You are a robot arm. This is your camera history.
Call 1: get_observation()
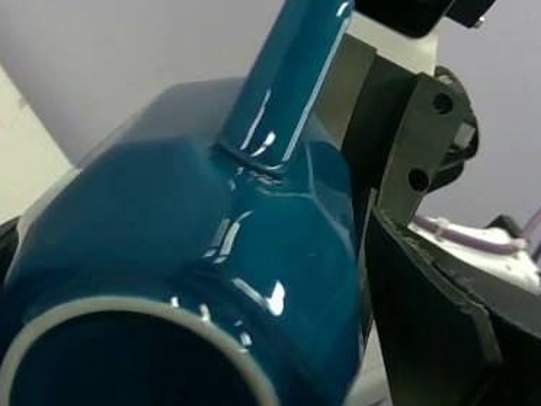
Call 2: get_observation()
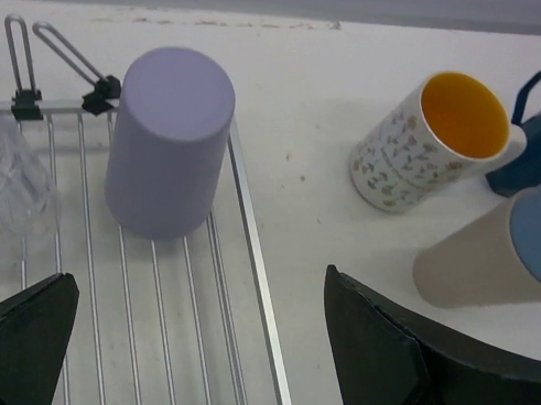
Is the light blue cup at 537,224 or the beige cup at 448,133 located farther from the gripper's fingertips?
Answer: beige cup
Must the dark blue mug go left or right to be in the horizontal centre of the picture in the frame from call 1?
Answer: right
